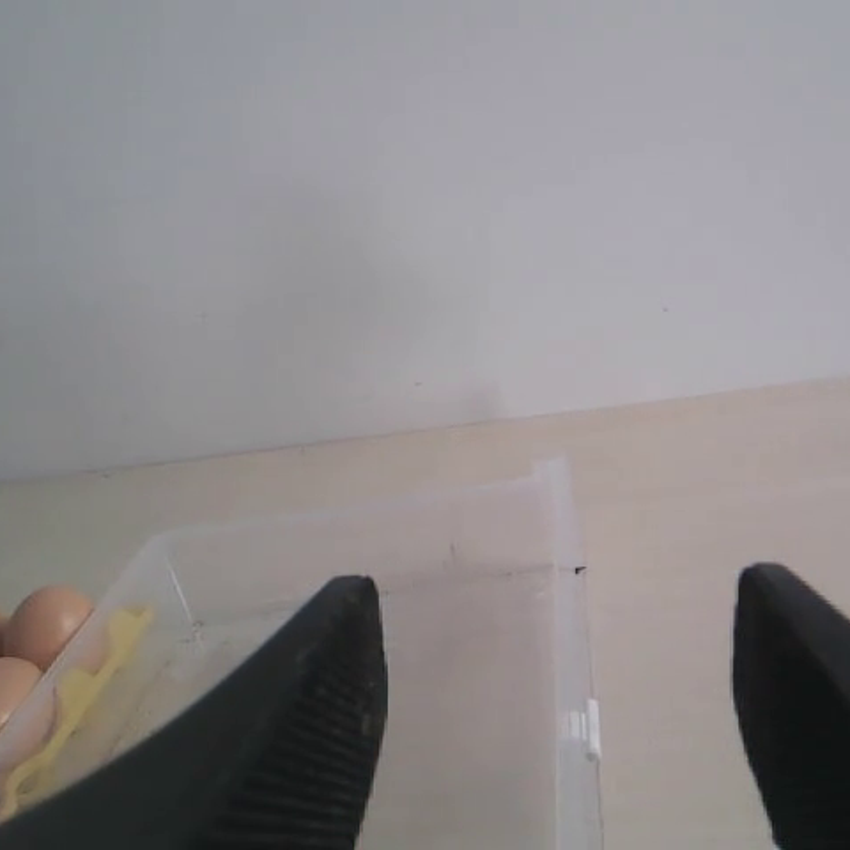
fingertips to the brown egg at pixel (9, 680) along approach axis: 21.6 centimeters.
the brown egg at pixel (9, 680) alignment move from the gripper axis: 23.1 centimeters to the left and 17.7 centimeters down.
